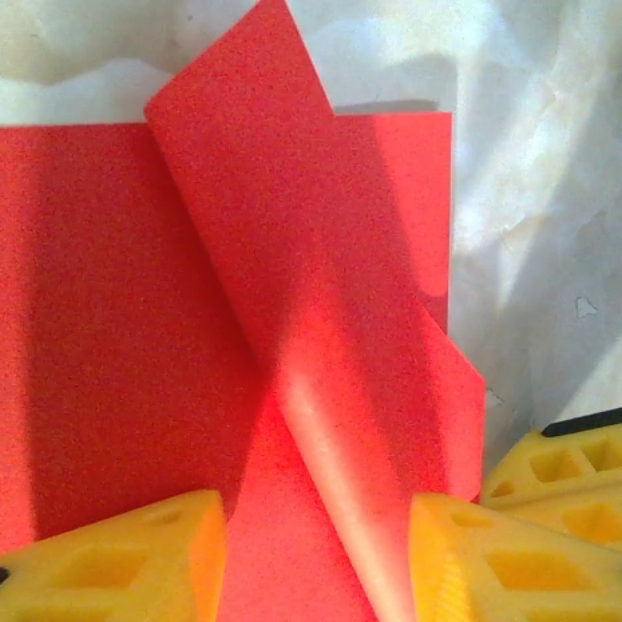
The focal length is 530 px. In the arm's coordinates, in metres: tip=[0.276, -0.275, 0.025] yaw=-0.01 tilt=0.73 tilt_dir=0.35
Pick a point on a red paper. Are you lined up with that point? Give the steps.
Red paper: at (290, 190)
Spot straight below the gripper: (277, 492)
Error right in the image ≈ -0.006 m, after correcting for the viewing angle (in raw pixels, the point is right of the landing spot)
Error up in the image ≈ 0.056 m
Image right, in the arm's axes = (cos(yaw), sin(yaw)) = (cos(-0.01), sin(-0.01)) = (1.000, -0.010)
Image up, in the arm's axes = (-sin(yaw), cos(yaw)) = (0.010, 1.000)
Move = error right × image right + error up × image up = -0.006 × (1.000, -0.010) + 0.056 × (0.010, 1.000) = (-0.005, 0.056) m
Goal = tip + move = (0.276, -0.275) + (-0.005, 0.056) = (0.271, -0.219) m
Length of the move = √((-0.005)² + 0.056²) = 0.056 m
Lined up (within 0.02 m)? 0.056 ≥ 0.02, so no
